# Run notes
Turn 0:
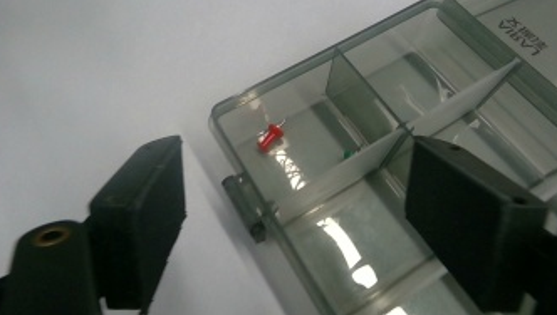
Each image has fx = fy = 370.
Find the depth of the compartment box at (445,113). 0.163 m
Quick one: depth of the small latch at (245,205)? 0.142 m
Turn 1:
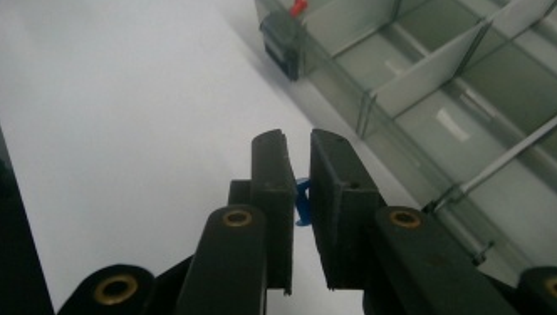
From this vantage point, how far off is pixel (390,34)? 0.207 m
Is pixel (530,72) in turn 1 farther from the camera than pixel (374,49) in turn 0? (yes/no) no
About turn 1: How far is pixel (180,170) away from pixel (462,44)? 0.144 m
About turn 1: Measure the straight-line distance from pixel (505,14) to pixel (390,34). 0.059 m
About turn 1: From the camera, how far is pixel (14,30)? 0.235 m
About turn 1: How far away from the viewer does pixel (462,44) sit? 0.159 m
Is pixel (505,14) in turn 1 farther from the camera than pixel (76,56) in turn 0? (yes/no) no
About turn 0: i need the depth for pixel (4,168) 0.180 m
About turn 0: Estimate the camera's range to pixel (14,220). 0.170 m
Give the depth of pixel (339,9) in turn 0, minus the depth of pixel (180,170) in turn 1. 0.039 m
